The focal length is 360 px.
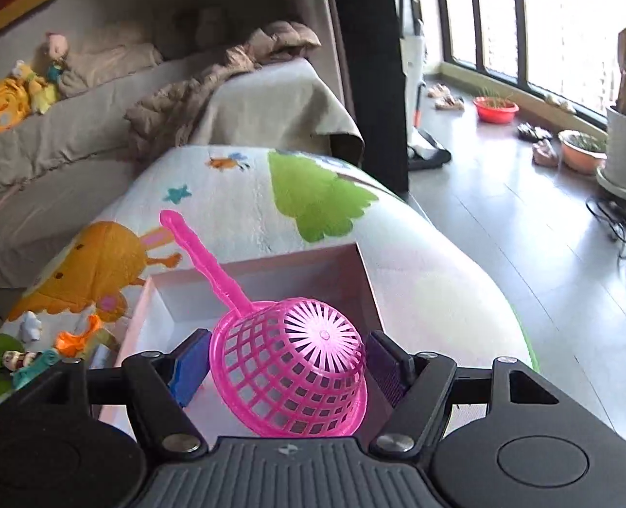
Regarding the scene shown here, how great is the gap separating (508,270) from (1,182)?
2218 millimetres

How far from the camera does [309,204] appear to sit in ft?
1.64

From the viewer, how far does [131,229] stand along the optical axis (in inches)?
19.49

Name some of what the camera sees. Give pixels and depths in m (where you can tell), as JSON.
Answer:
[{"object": "cartoon-printed play mat", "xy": [235, 195], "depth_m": 0.532}, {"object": "long flat handle", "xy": [205, 262]}]

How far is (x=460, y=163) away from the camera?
5.827 feet

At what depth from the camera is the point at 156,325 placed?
1.006 ft

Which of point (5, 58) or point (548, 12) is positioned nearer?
point (5, 58)

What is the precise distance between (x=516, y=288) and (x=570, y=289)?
0.685 feet

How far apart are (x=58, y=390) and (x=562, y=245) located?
4.967 ft

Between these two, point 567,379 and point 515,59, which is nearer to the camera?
point 567,379

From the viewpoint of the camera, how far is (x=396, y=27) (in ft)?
3.61

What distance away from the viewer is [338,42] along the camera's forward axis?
940 mm

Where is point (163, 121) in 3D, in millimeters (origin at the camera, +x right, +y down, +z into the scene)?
(-439, -395, 963)

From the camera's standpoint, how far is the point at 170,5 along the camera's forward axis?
3.806ft

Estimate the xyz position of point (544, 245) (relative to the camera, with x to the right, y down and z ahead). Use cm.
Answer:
(89.0, -3.2, 119.1)

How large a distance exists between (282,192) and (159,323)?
28.2cm

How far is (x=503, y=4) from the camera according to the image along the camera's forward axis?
83.33 inches

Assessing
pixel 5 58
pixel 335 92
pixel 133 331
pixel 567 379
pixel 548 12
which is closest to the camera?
pixel 133 331
